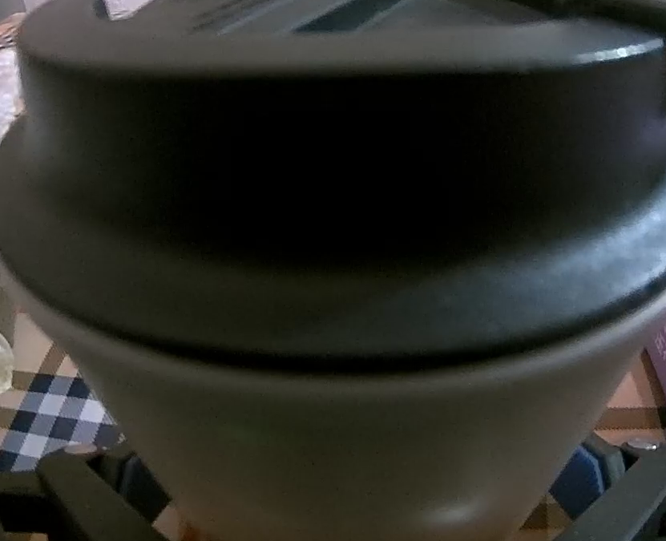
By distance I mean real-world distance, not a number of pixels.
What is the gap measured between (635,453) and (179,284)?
0.08 meters

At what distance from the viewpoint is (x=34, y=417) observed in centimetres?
16.1

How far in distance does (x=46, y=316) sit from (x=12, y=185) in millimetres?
14

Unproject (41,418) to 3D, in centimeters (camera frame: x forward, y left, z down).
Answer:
(16.1, 8.8, 4.4)

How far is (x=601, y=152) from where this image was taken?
1.56 inches

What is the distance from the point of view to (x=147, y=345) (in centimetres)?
4.0

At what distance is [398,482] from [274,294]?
2.2 centimetres

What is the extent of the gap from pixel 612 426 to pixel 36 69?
16.3cm

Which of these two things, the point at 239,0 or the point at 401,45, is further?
the point at 239,0

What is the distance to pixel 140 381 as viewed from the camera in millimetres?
42

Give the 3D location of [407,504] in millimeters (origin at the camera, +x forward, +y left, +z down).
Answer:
(53, -7, 22)

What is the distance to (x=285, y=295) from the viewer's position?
1.55 inches

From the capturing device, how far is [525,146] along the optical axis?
37 millimetres

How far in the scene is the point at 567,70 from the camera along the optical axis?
35 mm

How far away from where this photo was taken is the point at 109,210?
0.137ft

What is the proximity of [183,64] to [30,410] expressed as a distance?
16.3 centimetres

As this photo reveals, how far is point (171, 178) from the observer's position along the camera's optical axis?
3.9 centimetres

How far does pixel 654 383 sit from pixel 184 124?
17.2 centimetres

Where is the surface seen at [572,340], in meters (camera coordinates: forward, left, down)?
(0.039, -0.017, 0.005)
